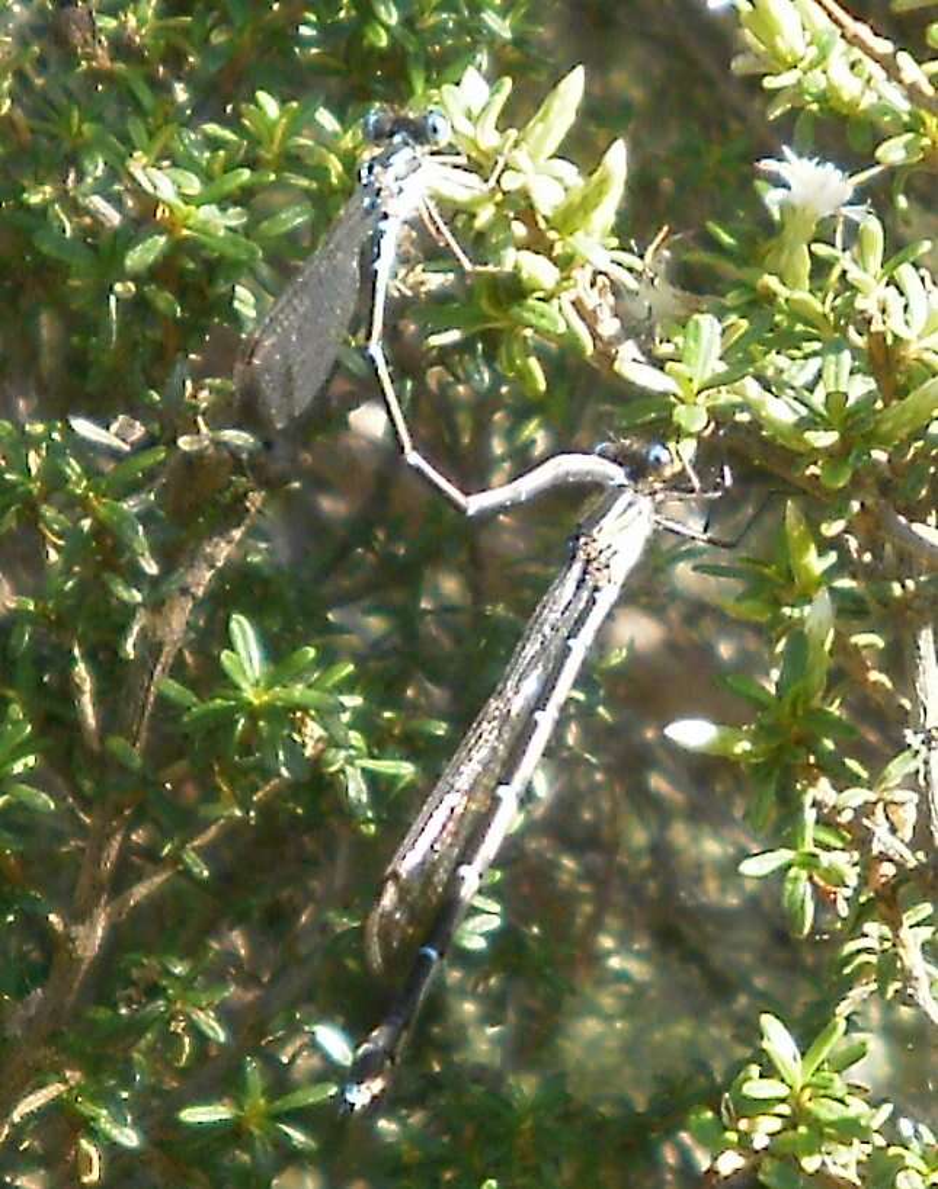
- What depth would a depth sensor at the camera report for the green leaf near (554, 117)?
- 16.0 cm, roughly.
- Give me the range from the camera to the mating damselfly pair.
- It's 17.8 cm away.
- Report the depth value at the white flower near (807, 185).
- The white flower near (807, 185) sits about 16.6 cm away.
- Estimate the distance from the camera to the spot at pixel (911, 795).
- 16.1 cm, roughly.
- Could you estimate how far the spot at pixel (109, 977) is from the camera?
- The depth is 18.7 cm.
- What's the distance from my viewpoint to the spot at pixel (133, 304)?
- 18.3 cm.
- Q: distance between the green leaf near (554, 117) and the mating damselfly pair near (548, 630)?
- roughly 3.4 cm
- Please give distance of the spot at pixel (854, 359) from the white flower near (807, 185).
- Close to 1.0 cm.
